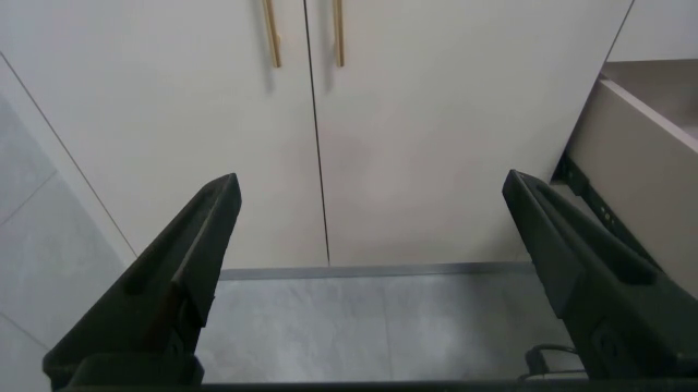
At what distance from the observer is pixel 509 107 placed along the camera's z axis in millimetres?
522

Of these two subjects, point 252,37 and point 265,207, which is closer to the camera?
point 252,37

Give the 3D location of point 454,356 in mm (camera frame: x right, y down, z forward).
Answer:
(225, 317, 725)

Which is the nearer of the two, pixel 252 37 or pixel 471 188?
pixel 252 37

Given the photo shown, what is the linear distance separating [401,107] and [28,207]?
0.58m

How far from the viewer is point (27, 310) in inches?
20.90

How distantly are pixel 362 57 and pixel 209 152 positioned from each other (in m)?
0.28

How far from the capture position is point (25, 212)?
527 millimetres

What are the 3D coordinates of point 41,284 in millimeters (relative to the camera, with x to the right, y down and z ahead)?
(-476, 130, 555)

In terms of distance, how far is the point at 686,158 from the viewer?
1.289 ft

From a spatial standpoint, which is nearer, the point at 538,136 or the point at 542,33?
the point at 542,33

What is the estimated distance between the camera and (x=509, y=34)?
0.45 m

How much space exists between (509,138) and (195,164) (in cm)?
50.7

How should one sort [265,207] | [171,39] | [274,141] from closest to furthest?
[171,39], [274,141], [265,207]

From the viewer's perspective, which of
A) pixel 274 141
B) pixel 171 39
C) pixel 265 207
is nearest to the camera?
pixel 171 39

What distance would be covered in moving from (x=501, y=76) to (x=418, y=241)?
34.8 centimetres

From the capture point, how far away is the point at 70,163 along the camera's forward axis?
578 millimetres

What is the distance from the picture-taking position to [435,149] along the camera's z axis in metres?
0.57

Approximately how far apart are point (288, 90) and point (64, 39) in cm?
28.6

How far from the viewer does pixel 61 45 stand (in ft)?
1.48

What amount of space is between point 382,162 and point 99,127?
1.432 feet

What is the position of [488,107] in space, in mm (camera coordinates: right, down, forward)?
(212, -141, 521)

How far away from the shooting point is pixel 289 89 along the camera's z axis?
49.8 centimetres
